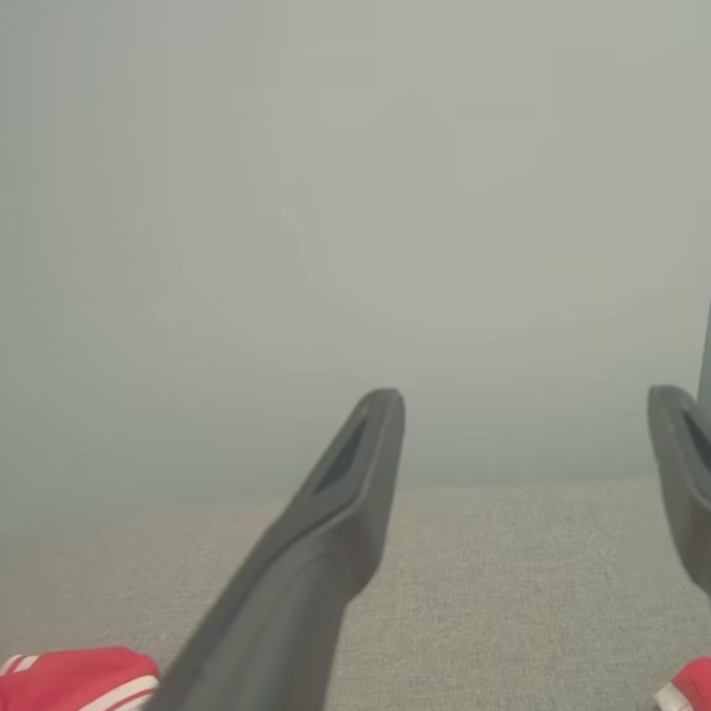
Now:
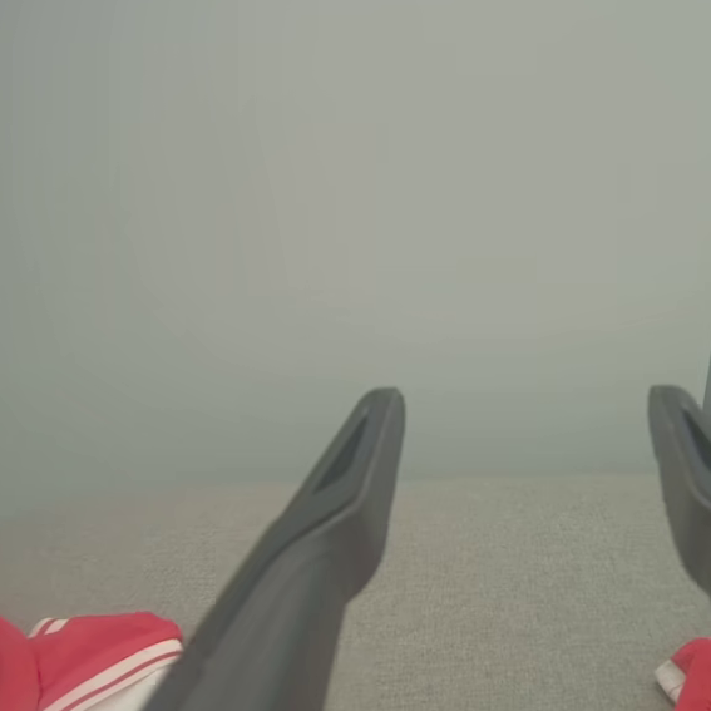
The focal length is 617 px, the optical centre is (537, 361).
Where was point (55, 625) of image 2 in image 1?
[25, 662]
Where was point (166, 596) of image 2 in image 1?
[142, 626]
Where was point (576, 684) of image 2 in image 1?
out of view
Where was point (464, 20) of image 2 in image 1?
[444, 17]
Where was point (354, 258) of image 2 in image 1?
[337, 264]
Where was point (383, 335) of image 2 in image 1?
[368, 341]
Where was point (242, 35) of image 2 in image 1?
[215, 36]
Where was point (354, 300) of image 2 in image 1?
[338, 306]
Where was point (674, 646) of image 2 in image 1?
[674, 667]
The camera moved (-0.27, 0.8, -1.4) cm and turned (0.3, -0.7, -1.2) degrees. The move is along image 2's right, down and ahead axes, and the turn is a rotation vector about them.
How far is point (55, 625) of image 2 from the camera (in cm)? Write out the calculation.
Same point in image 1: (25, 662)
Lens distortion: too large to triangulate
Depth by eye ≈ 30.0 cm
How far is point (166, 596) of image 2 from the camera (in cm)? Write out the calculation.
Same point in image 1: (142, 626)
Lens distortion: too large to triangulate
Depth by eye ≈ 34.2 cm
